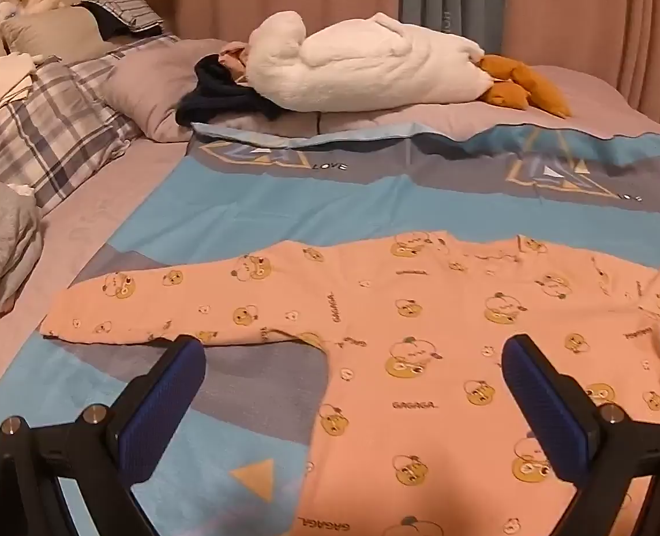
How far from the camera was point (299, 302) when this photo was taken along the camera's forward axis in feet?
1.158

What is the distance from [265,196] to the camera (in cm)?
53.3

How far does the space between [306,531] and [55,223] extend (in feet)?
2.141

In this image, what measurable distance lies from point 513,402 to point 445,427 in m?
0.062

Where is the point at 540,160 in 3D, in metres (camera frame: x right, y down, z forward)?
(0.410, -0.205, 0.580)

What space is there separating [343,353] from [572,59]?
149.3cm

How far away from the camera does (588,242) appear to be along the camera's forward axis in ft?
1.309

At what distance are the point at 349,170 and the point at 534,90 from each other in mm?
548

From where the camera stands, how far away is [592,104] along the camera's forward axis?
0.780 m

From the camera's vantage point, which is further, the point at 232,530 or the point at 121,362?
the point at 121,362

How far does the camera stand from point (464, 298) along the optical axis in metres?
0.343

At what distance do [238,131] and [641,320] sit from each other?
76.8 centimetres

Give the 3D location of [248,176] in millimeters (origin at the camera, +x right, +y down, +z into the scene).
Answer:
(-143, -155, 588)

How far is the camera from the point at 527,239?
1.319ft

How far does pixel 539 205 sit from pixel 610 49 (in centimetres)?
124.0

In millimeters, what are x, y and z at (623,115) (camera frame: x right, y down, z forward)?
(877, -442, 713)

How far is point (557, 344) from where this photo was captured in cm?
28.3

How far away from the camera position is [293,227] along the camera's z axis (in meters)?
0.461

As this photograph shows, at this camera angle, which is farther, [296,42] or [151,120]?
[151,120]

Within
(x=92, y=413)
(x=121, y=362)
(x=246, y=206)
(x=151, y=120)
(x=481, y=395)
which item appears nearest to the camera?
(x=92, y=413)

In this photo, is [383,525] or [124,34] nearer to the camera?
[383,525]

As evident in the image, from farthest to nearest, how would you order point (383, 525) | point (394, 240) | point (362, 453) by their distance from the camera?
point (394, 240) > point (362, 453) > point (383, 525)

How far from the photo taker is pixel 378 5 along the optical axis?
1.086 meters
